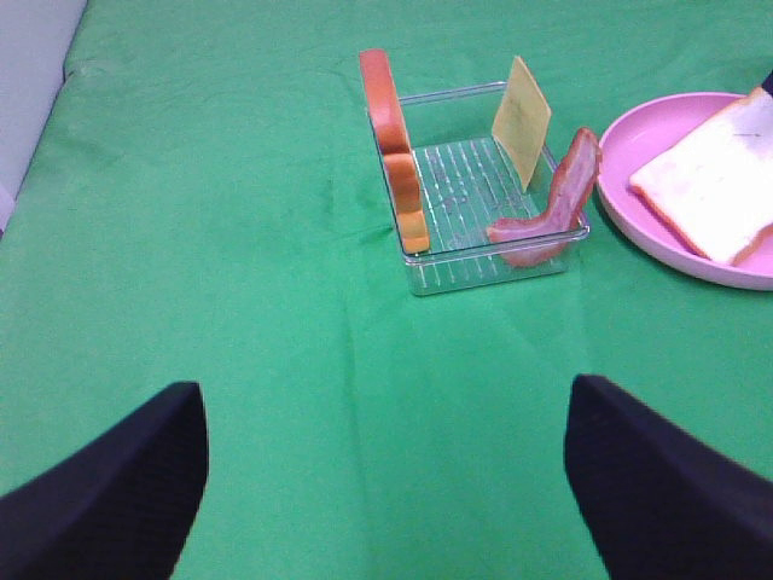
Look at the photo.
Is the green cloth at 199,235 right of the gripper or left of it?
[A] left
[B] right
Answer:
[A] left
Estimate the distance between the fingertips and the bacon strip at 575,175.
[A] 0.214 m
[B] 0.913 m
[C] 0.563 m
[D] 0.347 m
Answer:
[D] 0.347 m
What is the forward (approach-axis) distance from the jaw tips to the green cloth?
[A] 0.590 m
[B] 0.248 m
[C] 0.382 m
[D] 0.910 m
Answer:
[C] 0.382 m
